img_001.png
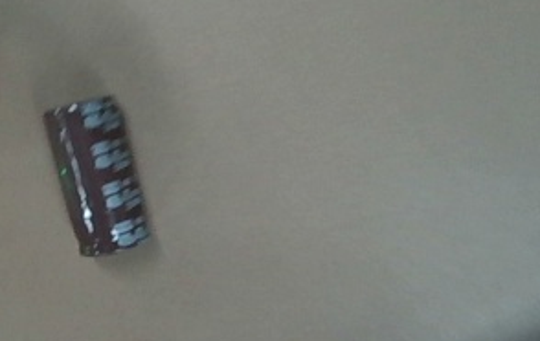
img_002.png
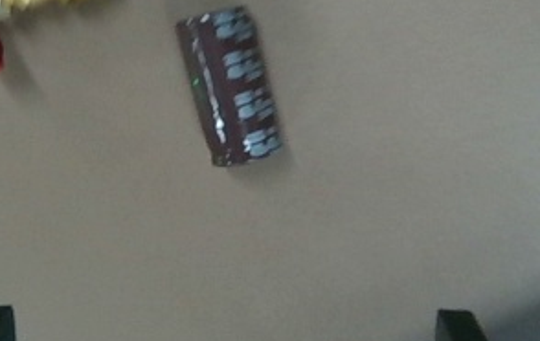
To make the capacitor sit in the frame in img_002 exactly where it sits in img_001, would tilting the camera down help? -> no
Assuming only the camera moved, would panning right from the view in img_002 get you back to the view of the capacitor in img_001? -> yes
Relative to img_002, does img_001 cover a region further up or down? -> up
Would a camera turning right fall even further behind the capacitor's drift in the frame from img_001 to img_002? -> no
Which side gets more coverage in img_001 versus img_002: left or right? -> right
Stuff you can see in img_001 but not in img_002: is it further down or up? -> up
